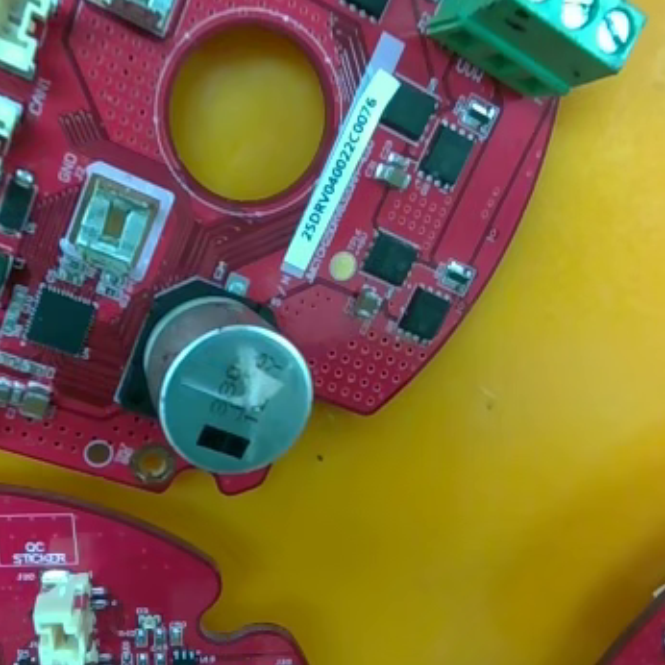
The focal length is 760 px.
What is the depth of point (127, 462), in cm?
9.4
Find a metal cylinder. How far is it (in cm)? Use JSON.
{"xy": [218, 383], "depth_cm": 7.5}
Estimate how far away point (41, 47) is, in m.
0.074
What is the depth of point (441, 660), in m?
0.117
